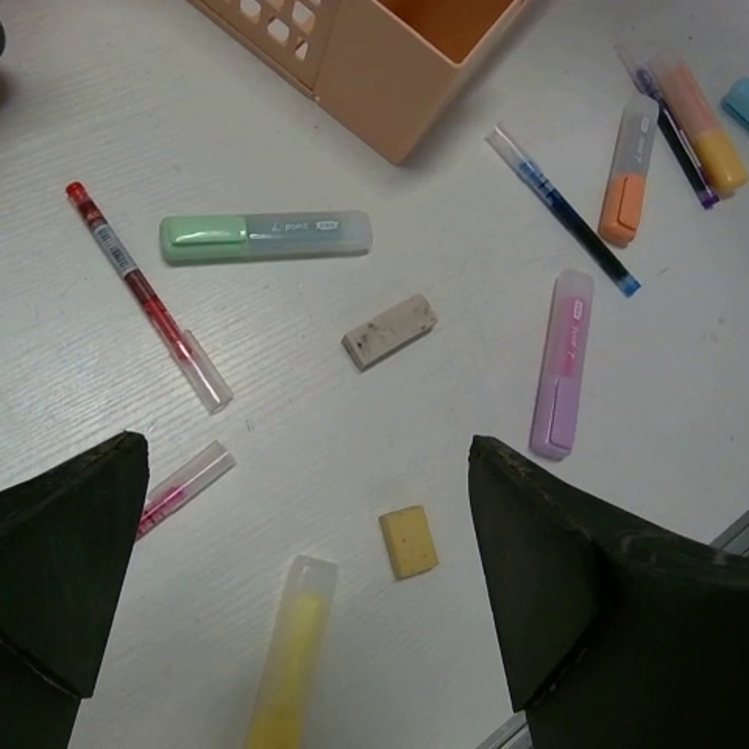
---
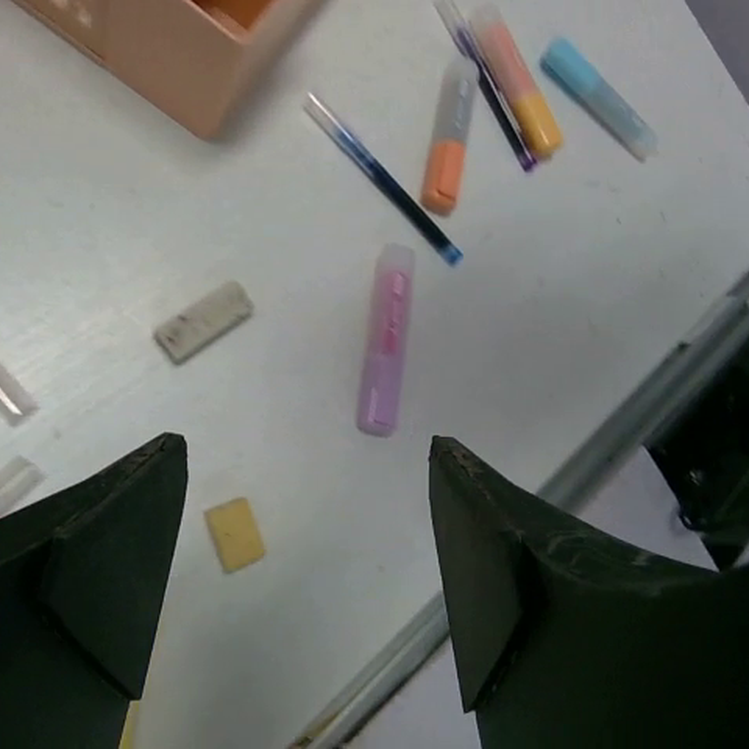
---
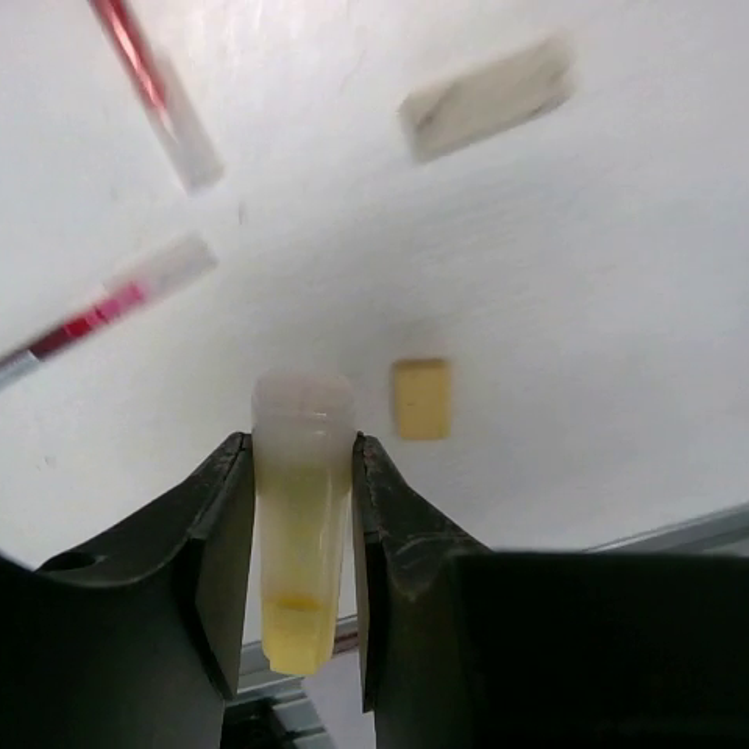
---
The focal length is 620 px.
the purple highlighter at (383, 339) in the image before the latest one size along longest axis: 11.8 cm
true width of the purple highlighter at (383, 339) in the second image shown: 2.4 cm
